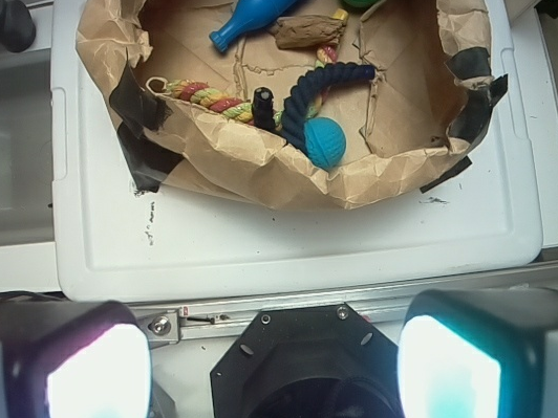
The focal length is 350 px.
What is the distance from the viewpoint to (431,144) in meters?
0.297

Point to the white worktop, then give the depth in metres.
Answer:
(257, 236), 0.287 metres

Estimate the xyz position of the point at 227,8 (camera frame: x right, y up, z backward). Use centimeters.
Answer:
(-4.6, 18.1, -30.1)

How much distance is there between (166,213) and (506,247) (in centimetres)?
28.9

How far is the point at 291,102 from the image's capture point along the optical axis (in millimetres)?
261

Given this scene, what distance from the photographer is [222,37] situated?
28.1 centimetres

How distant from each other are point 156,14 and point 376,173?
0.823 ft

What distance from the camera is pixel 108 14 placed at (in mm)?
192

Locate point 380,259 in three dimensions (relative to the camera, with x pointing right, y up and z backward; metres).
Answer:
(0.083, -0.041, -0.289)

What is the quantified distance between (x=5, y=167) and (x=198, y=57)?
20.7 cm

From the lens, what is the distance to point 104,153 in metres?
0.287

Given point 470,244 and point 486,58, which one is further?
point 470,244

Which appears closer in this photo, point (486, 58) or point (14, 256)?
point (486, 58)

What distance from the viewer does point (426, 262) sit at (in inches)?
11.41

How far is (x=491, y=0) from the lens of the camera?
30.3 centimetres

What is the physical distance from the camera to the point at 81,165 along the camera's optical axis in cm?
28.5

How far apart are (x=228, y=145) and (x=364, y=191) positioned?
0.257 feet
